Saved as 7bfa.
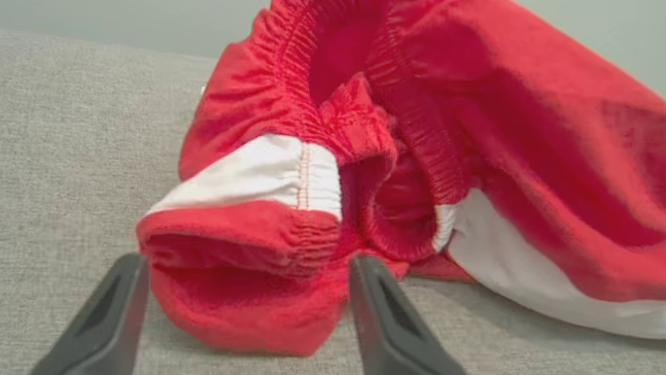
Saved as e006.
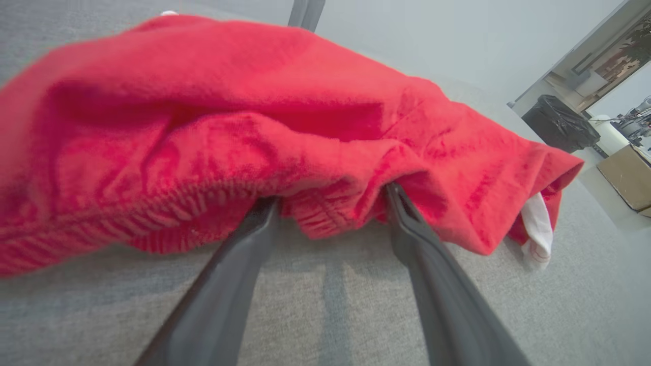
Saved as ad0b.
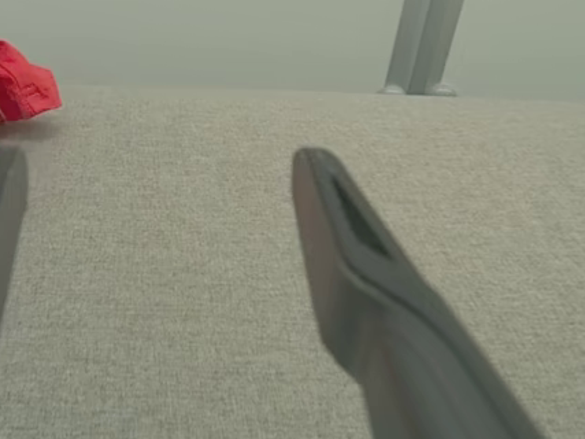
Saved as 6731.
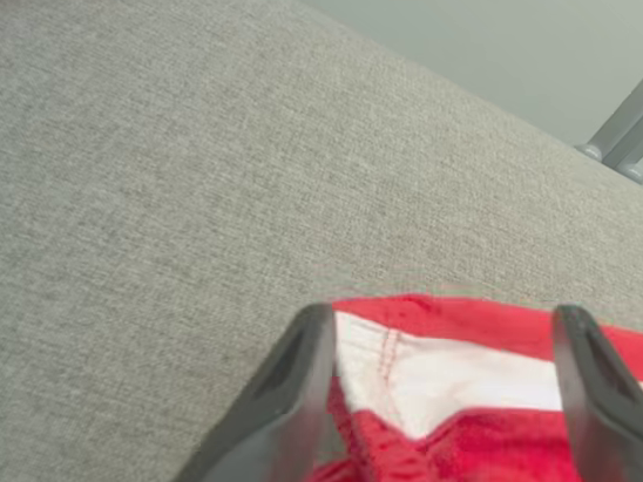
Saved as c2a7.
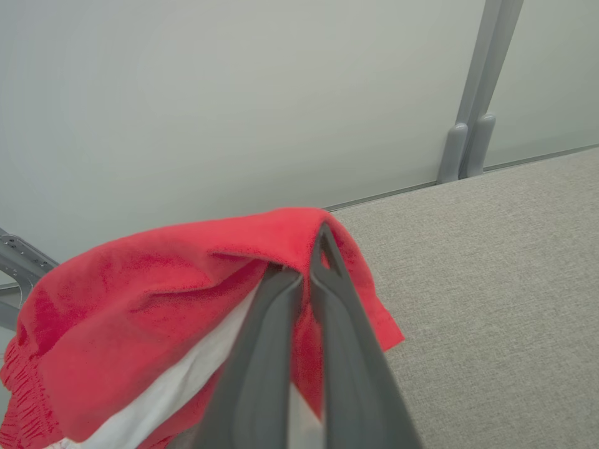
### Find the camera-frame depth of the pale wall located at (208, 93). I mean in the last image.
Approximately 477 mm

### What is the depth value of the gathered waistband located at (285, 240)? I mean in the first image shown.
Approximately 154 mm

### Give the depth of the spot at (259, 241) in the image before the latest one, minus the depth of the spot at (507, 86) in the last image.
-390 mm

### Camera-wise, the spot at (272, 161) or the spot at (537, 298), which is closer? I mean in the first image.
The spot at (272, 161)

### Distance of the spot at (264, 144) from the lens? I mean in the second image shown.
Approximately 76 mm

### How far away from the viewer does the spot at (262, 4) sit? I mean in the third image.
Approximately 743 mm

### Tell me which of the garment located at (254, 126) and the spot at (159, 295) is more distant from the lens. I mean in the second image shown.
The spot at (159, 295)

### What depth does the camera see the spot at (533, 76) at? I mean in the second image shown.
Approximately 968 mm

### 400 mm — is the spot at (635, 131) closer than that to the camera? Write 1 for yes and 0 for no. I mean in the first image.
1

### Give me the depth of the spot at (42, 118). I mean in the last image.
Approximately 462 mm

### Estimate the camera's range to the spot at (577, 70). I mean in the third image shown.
Approximately 888 mm

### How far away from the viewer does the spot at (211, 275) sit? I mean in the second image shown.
Approximately 64 mm

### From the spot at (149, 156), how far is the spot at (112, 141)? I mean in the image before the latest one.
Approximately 11 mm

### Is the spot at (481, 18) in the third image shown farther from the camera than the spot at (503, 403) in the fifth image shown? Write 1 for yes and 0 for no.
1

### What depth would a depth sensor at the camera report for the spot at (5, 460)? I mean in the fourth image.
Approximately 121 mm

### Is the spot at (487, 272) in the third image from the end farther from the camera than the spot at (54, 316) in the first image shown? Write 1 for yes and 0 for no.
1

